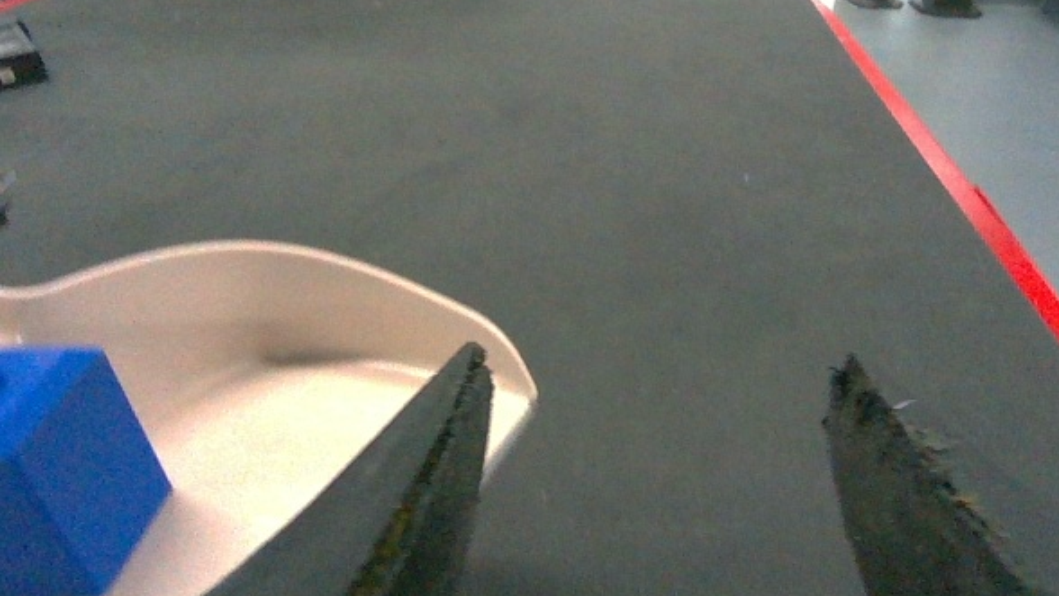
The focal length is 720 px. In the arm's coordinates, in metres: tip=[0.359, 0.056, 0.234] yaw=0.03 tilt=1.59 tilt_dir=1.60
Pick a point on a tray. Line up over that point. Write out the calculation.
Tray: at (271, 305)
Spot straight below the gripper: below the image
Error right in the image ≈ -0.140 m
Error up in the image ≈ 0.158 m
Image right, in the arm's axes = (cos(yaw), sin(yaw)) = (cos(0.03), sin(0.03)) = (1.000, 0.030)
Image up, in the arm's axes = (-sin(yaw), cos(yaw)) = (-0.030, 1.000)
Move = error right × image right + error up × image up = -0.140 × (1.000, 0.030) + 0.158 × (-0.030, 1.000) = (-0.145, 0.154) m
Goal = tip + move = (0.359, 0.056) + (-0.145, 0.154) = (0.214, 0.210) m
Length of the move = √((-0.145)² + 0.154²) = 0.212 m
Lined up before the move (within 0.02 m)? 0.212 ≥ 0.02, so no
